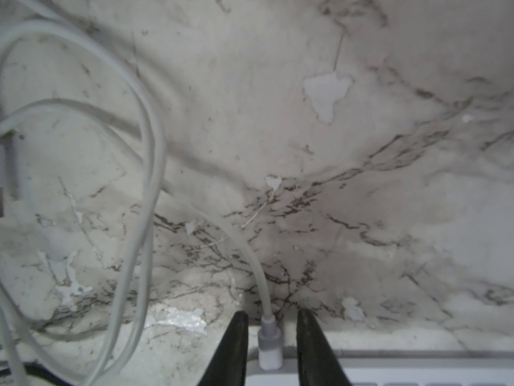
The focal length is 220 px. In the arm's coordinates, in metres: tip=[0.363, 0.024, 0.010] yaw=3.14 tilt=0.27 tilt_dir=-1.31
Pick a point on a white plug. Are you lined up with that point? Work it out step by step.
White plug: pixel (270, 349)
Going straight down, the gripper lands at: (267, 325)
Gap right in the image ≈ 0.002 m
Gap up in the image ≈ -0.008 m
Image right, in the arm's axes = (cos(yaw), sin(yaw)) = (cos(3.14), sin(3.14)) = (-1.000, 0.002)
Image up, in the arm's axes = (-sin(yaw), cos(yaw)) = (-0.002, -1.000)
Move = gap right · image right + gap up · image up = 0.002 · (-1.000, 0.002) + (-0.008) · (-0.002, -1.000) = (-0.002, 0.008) m
New position = tip + move = (0.363, 0.024) + (-0.002, 0.008) = (0.361, 0.032) m
Distance to move = √((-0.002)² + 0.008²) = 0.008 m
Lined up (within 0.02 m)? 0.008 < 0.02, so yes
